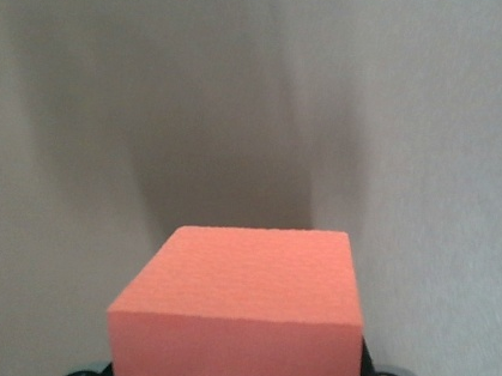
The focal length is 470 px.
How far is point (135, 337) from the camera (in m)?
0.104
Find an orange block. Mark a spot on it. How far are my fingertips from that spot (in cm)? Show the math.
Where the fingertips would meet: at (253, 354), depth ≈ 16.4 cm
Orange block: at (235, 332), depth ≈ 10.1 cm
Forward = object depth - fingertip depth = 10.1 - 16.4 = -6.3 cm
Right of the fingertips ≈ 0.0 cm
Down from the fingertips ≈ -2.9 cm
Straight-line distance = sqrt(forward^2 + right^2 + down^2) = sqrt((-6.3)^2 + 0.0^2 + (-2.9)^2) = 6.9 cm
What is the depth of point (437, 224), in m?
0.194
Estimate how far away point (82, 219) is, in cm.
21.6
